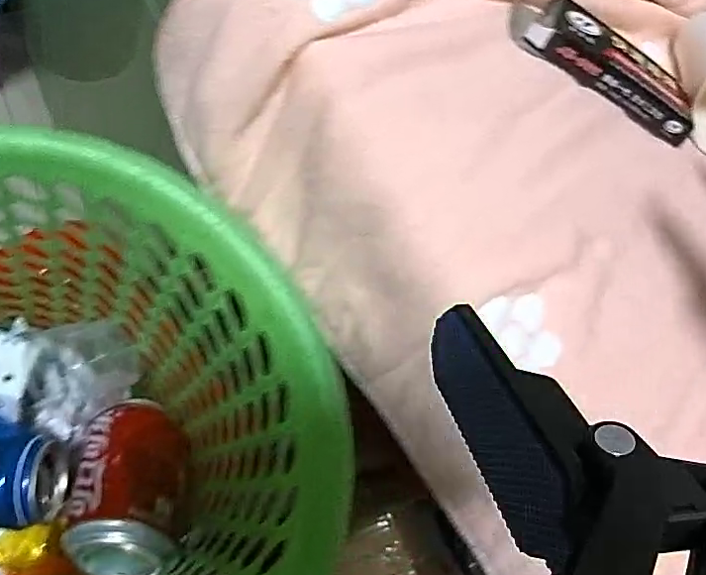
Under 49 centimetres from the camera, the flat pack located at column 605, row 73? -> Yes
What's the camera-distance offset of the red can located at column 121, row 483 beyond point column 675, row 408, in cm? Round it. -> Just about 5 centimetres.
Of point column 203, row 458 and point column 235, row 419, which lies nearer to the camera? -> Going with point column 235, row 419.
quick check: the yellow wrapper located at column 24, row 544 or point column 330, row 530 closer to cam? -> It's point column 330, row 530.
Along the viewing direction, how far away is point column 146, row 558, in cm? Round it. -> About 30 centimetres.
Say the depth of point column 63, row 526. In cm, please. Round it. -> Depth: 30 centimetres.
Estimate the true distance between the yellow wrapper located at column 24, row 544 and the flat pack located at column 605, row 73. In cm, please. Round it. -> Around 43 centimetres, point to point.
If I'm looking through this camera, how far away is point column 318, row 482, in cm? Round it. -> 24 centimetres from the camera.
